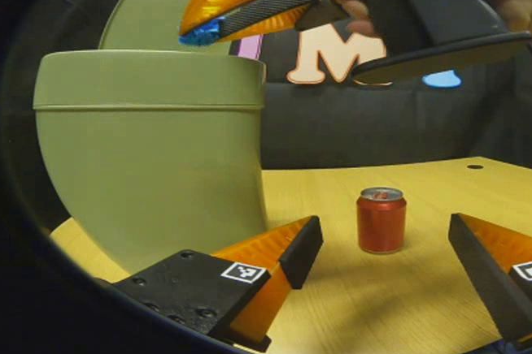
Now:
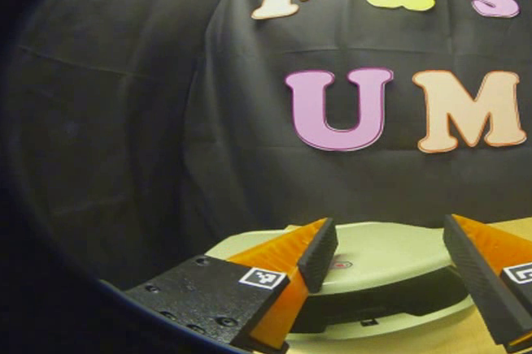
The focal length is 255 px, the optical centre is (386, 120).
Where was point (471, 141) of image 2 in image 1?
[338, 77]
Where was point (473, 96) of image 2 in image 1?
[344, 38]
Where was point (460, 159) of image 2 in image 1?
[328, 94]
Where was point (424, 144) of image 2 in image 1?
[292, 75]
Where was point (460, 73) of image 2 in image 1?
[337, 20]
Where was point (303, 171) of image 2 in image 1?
hidden
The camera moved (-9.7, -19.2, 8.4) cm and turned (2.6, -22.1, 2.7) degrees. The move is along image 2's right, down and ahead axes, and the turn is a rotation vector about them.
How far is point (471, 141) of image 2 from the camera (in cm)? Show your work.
In image 1: (338, 77)
Lens distortion: too large to triangulate
Depth by eye ~ 73.5 cm
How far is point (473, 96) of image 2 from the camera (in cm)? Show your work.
In image 1: (344, 38)
Lens distortion: too large to triangulate
Depth by eye ~ 75.1 cm
